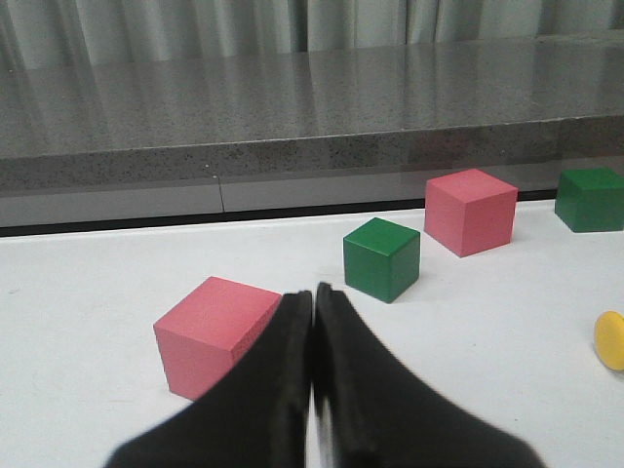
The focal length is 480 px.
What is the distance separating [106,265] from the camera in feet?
1.583

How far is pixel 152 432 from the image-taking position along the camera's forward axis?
0.203ft

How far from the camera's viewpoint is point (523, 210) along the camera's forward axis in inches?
20.81

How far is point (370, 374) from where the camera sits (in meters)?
0.078

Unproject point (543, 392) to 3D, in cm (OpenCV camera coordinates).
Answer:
(14.8, 11.5, 30.8)

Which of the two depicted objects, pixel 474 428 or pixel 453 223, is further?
pixel 453 223

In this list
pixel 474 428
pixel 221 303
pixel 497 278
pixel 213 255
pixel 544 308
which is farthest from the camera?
pixel 213 255

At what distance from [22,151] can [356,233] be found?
373 millimetres

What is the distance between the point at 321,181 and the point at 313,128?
60 mm

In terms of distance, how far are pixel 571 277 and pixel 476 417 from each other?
405 millimetres

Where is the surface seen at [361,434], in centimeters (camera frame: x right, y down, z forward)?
(0.6, 2.8, 6.1)

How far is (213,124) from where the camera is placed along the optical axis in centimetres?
56.6

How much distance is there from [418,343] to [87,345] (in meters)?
0.256

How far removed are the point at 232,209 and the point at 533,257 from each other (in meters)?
0.318

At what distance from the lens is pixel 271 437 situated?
0.061m

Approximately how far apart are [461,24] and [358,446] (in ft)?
3.759

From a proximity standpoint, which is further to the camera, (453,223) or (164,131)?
(164,131)

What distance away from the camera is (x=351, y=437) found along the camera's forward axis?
0.204 ft

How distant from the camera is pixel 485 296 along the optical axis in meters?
0.399

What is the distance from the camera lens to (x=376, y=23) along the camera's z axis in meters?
1.046

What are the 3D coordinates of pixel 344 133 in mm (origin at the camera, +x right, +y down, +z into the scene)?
(34, -84, 507)

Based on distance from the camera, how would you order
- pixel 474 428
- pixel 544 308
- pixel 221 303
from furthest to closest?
pixel 544 308 → pixel 221 303 → pixel 474 428

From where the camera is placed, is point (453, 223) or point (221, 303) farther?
point (453, 223)
